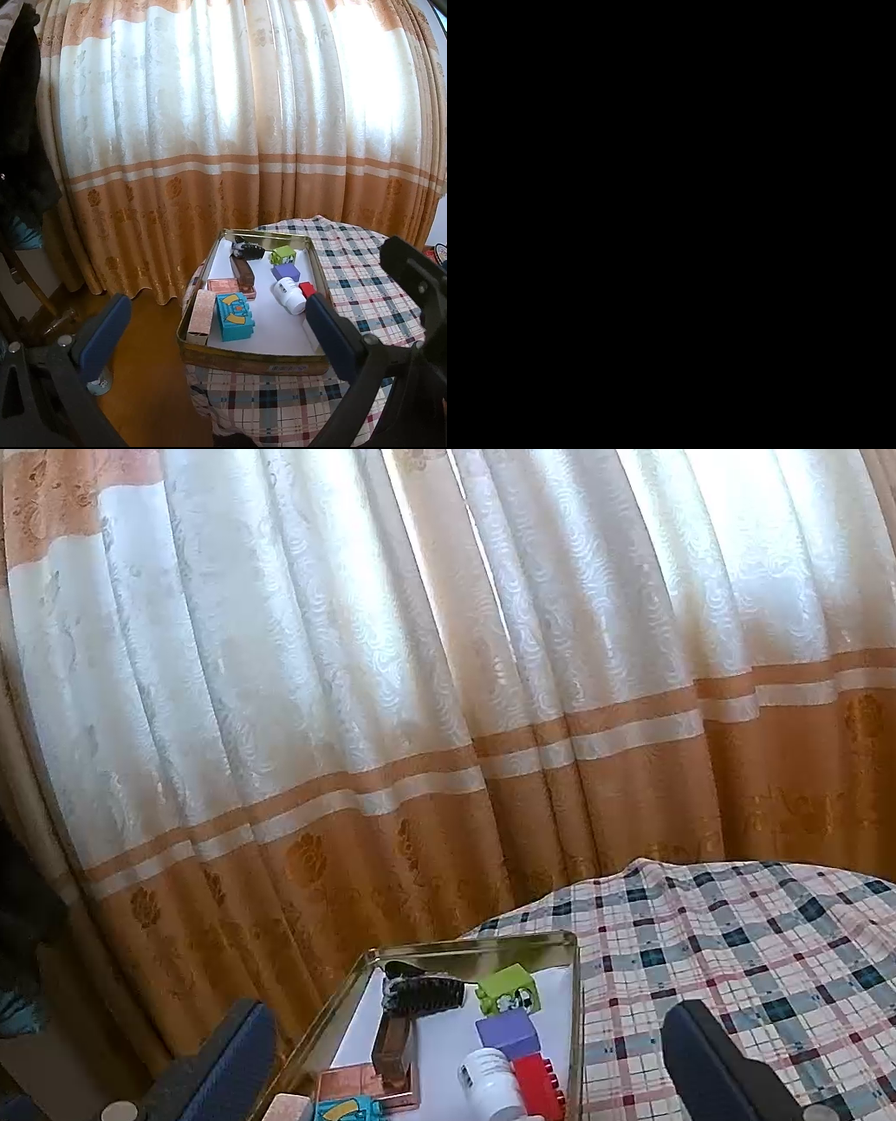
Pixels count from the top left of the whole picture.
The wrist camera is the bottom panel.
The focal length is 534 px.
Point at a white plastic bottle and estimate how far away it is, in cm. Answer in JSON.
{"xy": [489, 1083], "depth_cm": 30.4}
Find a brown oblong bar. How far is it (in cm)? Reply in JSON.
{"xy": [394, 1037], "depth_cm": 37.3}
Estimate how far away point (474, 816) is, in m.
0.763
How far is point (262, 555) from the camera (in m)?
0.690
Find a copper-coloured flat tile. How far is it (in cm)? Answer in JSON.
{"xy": [365, 1083], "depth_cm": 34.8}
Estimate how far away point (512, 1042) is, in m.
0.361
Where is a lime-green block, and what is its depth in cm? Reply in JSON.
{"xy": [506, 992], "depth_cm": 40.0}
